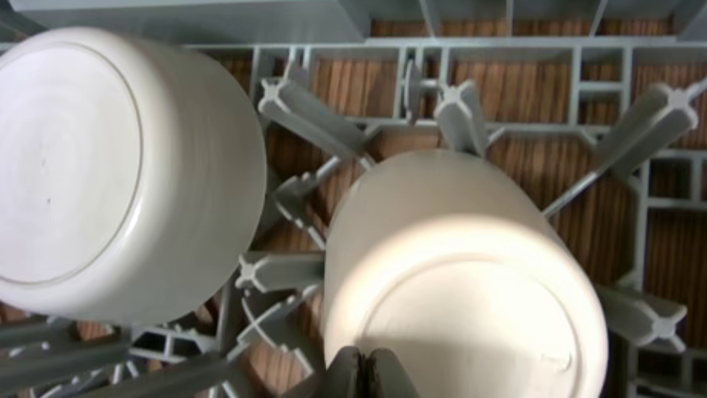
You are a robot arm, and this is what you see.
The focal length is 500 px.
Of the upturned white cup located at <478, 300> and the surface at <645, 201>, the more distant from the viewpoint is the surface at <645, 201>.
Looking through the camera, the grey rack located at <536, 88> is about 21.0 cm away.
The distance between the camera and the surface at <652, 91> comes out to 11.9 cm.
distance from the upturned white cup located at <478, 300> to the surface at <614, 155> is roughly 8.5 cm
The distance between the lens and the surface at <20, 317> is 27.5 cm.
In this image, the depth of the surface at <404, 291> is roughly 10.6 cm.
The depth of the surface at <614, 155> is 15.8 cm.
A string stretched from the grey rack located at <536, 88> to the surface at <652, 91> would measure 9.4 cm.
